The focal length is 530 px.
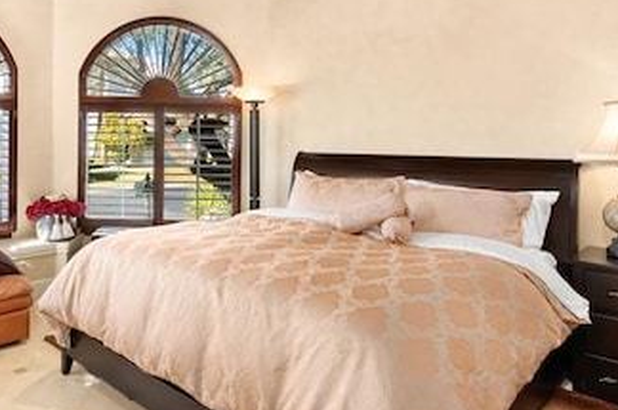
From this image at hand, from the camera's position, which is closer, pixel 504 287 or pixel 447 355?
pixel 447 355

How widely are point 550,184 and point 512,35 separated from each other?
38.8 inches

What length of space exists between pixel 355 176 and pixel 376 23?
3.99ft

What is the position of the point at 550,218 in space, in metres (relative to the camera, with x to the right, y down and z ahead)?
(1.36, 0.04, 3.54)

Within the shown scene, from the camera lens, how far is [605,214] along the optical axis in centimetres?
331

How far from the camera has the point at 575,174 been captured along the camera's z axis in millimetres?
3537

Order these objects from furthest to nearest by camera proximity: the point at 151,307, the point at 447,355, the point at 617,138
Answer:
1. the point at 617,138
2. the point at 151,307
3. the point at 447,355

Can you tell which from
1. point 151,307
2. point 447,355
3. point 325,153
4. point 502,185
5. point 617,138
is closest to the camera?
point 447,355

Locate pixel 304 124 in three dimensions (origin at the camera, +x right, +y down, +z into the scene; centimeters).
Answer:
(-7, -72, 471)

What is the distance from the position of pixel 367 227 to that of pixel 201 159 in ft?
7.00

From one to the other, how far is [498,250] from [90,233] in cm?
342

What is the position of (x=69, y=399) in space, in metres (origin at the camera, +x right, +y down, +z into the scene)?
(-1.29, 1.04, 2.80)

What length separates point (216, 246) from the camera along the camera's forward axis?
2739 millimetres

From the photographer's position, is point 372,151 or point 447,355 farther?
point 372,151

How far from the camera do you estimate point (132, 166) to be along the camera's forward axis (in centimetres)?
474

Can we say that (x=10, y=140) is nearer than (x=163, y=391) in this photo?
No

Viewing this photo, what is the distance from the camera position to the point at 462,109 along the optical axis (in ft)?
13.0

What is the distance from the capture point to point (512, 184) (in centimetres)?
373

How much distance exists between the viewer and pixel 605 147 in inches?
124

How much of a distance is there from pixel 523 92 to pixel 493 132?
12.3 inches

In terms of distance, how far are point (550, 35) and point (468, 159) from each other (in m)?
0.91

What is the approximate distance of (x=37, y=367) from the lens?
3106 mm

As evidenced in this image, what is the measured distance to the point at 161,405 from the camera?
2.53m
